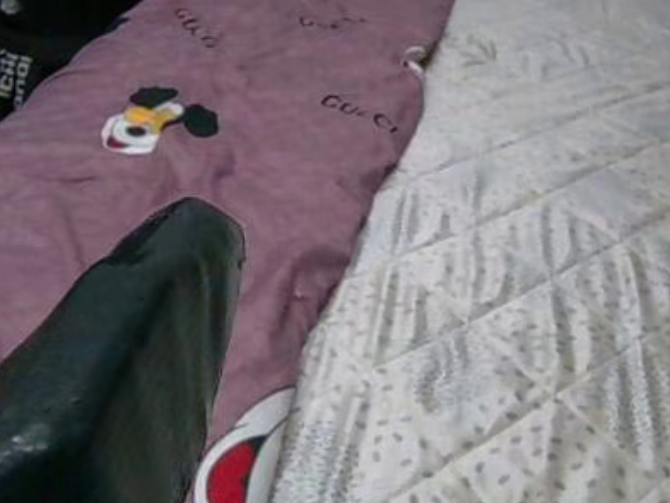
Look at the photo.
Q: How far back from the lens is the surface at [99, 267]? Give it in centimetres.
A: 7.9 centimetres
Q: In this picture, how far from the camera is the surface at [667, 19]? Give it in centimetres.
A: 108.7 centimetres
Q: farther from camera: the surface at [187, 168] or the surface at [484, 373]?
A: the surface at [187, 168]
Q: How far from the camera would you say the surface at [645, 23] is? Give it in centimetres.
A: 107.1 centimetres
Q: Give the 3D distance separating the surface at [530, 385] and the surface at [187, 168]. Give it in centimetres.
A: 39.0 centimetres
